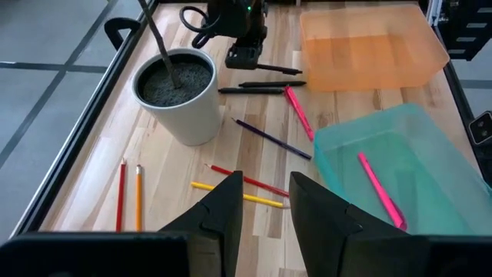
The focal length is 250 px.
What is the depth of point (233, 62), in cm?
41.0
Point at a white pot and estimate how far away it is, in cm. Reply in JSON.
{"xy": [190, 119], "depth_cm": 39.1}
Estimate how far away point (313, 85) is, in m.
0.51
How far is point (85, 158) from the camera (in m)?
0.49
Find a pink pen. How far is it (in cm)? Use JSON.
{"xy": [289, 92], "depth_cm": 51.7}
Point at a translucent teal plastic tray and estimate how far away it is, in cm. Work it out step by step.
Pixel: (438, 189)
Edge pixels: (403, 105), (403, 213)
Size in pixels = 213 − 105 = 108 px
True size ≈ 17.6 cm
Distance from the camera = focal length × true size ÷ size in pixels = 250 × 17.6 ÷ 108 = 40.7 cm
